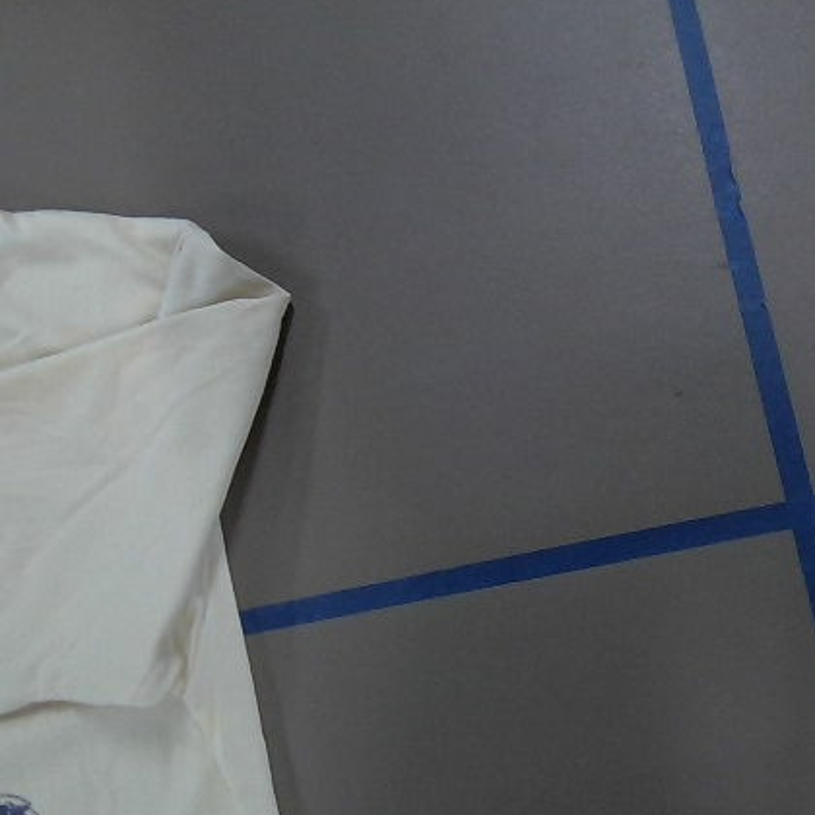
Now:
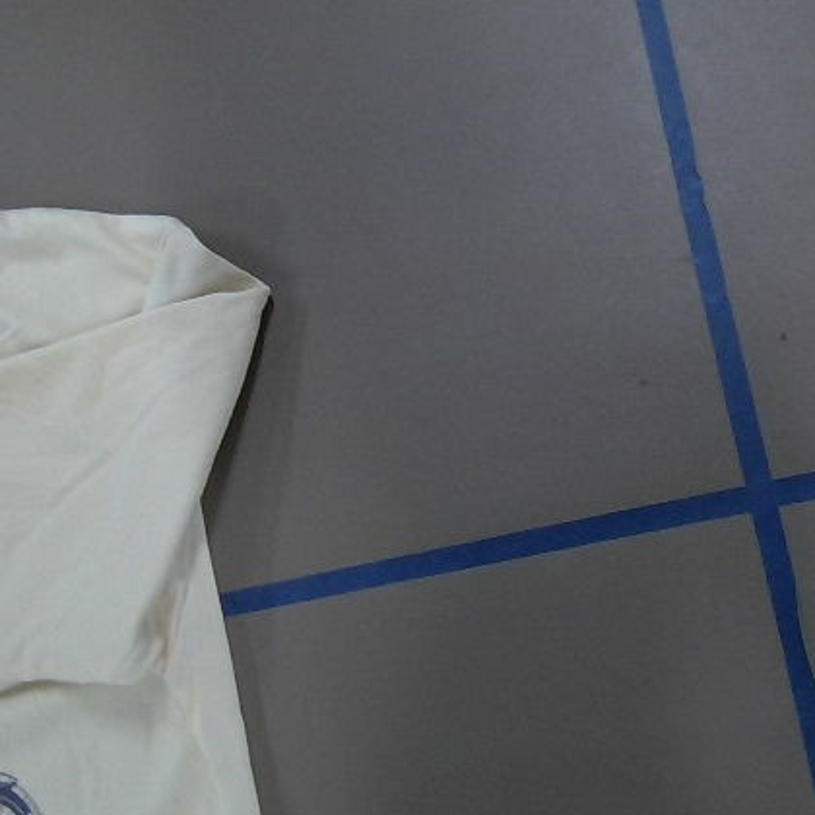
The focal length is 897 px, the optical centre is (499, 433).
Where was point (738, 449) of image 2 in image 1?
[778, 463]
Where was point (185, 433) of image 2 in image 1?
[203, 446]
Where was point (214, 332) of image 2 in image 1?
[232, 340]
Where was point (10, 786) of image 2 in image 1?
[23, 810]
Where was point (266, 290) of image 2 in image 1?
[286, 296]
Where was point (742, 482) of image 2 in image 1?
[783, 497]
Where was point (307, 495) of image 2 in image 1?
[330, 510]
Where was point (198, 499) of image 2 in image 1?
[217, 514]
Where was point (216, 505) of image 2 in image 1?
[235, 520]
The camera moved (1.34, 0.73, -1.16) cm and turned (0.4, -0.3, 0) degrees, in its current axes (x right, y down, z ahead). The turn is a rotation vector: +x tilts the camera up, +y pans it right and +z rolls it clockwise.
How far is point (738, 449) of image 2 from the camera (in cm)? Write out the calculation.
Match in image 1: (778, 463)
Lens distortion: small
With the camera's turn undone = (778, 463) rotated by (-0.4, 0.3, 0) degrees = (783, 469)
Parallax in x = 783 - 738 = 45 px
Pixels from centre = 783 - 499 = 284 px
Depth = (focal length · move right - pixels from centre · move ahead) / parallax = (897 · 1.34 - 284 · (-1.16)) / 45 = (1201.98 - (-329.44)) / 45 = 1531.42 / 45 = 34.0 cm
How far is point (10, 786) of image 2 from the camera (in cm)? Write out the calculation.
Match in image 1: (23, 810)
Lens distortion: small
With the camera's turn undone = (23, 810) rotated by (-0.4, 0.3, 0) degrees = (28, 816)
Parallax in y = 816 - 786 = 30 px
Pixels from centre = 816 - 433 = 383 px
Depth = (focal length · move down - pixels from centre · move ahead) / parallax = (897 · 0.73 - 383 · (-1.16)) / 30 = (654.81 - (-444.28)) / 30 = 1099.09 / 30 = 36.6 cm
